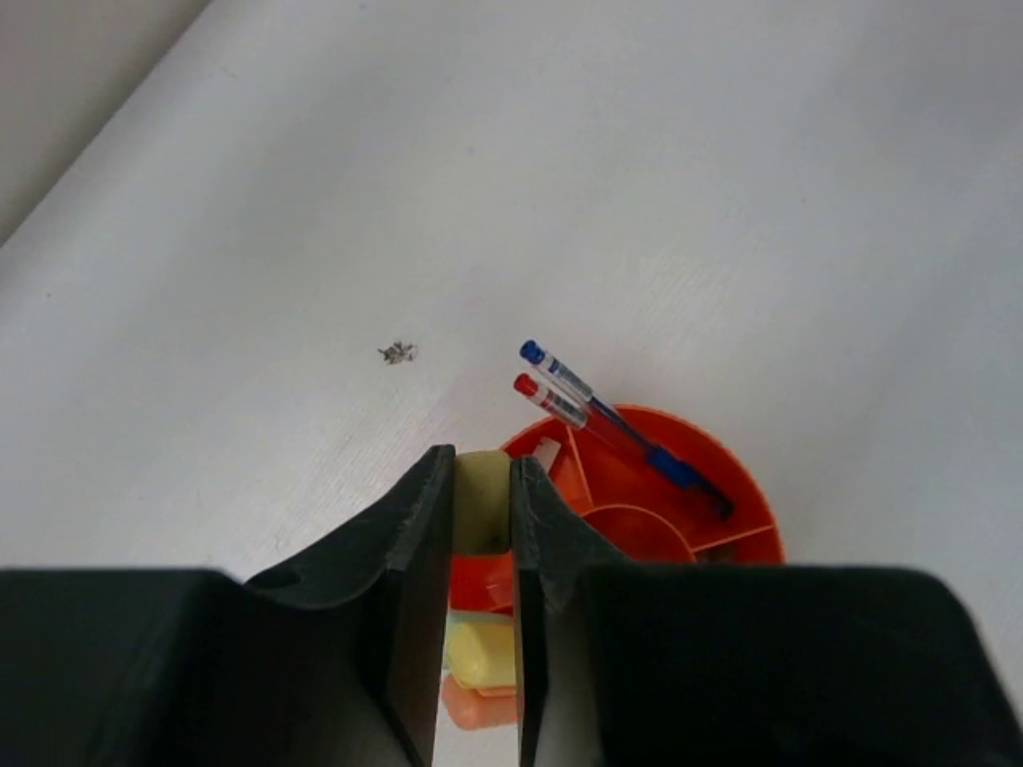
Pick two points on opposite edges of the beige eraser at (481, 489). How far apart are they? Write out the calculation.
Physical size ≈ 2.1 cm
Opposite edges: (480, 554), (482, 453)
Size in the image = √((482 − 480)² + (554 − 453)²) = 101 px
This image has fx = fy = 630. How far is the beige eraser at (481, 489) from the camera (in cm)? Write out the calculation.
Distance = focal length × physical size ÷ size in the image = 630 × 2.1 ÷ 101 = 13.1 cm
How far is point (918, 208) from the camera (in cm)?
38.2
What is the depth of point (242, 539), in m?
0.373
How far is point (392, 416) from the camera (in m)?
0.379
